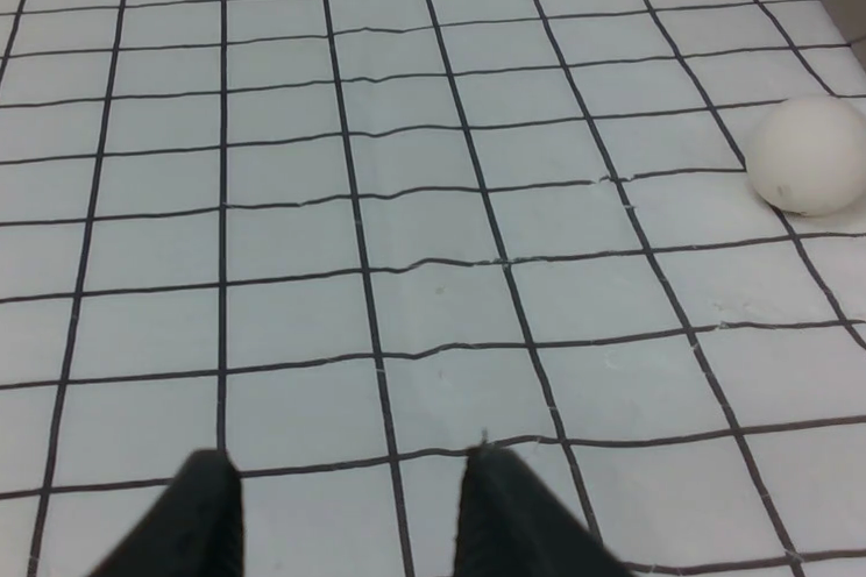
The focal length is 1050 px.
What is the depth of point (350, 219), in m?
0.371
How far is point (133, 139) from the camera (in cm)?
41.3
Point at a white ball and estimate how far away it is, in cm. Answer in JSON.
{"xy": [813, 145], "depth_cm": 34.4}
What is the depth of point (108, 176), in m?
0.395
